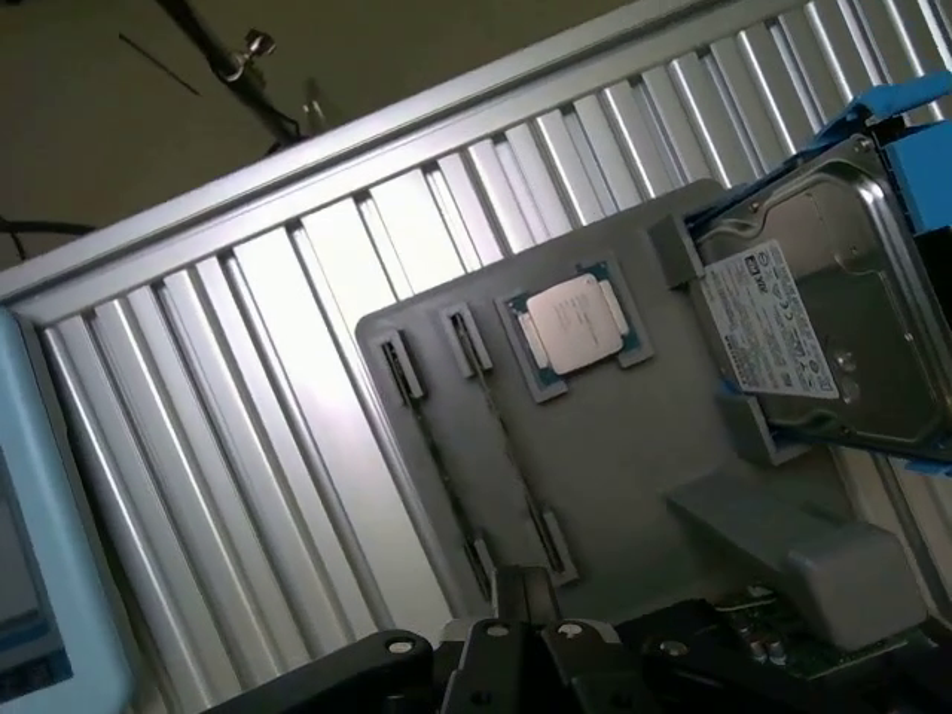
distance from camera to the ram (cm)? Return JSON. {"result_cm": 30}
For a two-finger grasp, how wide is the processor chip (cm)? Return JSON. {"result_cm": 4}
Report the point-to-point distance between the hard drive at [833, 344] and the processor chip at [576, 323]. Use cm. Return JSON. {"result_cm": 12}
